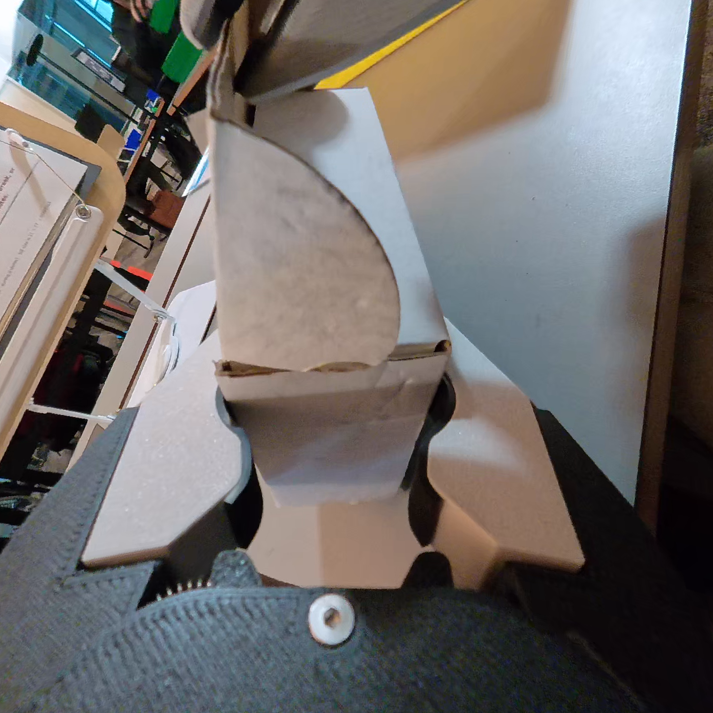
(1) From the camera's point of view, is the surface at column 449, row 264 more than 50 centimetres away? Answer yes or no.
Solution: no
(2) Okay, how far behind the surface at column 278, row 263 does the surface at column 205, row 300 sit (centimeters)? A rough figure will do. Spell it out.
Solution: thirty-seven centimetres
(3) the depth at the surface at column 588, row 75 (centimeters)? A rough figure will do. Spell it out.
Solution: nineteen centimetres
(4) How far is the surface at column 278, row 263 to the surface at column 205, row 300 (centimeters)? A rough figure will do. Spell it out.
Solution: forty centimetres
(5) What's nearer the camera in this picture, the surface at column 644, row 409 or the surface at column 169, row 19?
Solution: the surface at column 644, row 409
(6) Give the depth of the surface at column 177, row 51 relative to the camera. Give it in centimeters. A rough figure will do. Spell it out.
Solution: two hundred twenty-seven centimetres
